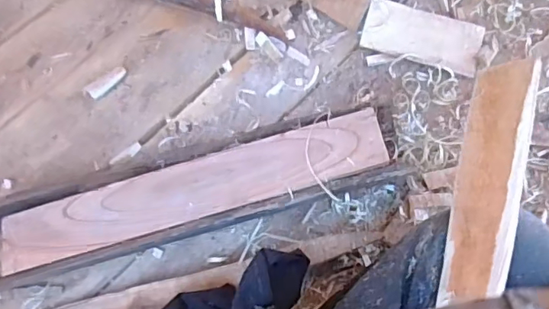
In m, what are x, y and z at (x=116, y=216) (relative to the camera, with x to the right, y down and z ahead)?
(-0.151, 0.062, 0.554)

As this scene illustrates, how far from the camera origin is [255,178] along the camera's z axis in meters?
0.539

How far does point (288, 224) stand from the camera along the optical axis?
57.8 centimetres

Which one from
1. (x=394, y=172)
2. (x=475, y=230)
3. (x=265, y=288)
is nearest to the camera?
(x=475, y=230)

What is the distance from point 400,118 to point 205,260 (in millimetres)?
266

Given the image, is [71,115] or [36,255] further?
[71,115]

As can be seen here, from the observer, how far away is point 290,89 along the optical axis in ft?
2.072

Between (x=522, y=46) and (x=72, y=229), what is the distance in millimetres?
536

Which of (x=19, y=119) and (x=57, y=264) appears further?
(x=19, y=119)

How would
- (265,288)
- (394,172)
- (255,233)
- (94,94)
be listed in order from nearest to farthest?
(265,288) < (394,172) < (255,233) < (94,94)

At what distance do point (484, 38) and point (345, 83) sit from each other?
172 mm

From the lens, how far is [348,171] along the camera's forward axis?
1.732 ft

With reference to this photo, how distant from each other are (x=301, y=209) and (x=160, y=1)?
313 millimetres

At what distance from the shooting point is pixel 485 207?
1.186ft

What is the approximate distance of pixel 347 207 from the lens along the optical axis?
569 mm

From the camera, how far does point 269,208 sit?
1.742 feet

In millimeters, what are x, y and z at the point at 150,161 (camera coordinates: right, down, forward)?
(-123, 8, 572)

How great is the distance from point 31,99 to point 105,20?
12.7 centimetres

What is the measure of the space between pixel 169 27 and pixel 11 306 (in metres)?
0.353

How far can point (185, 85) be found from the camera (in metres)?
0.652

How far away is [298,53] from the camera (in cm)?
64.0

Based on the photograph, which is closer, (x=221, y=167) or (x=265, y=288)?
(x=265, y=288)

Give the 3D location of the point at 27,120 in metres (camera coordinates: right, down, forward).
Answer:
(-0.275, -0.036, 0.666)
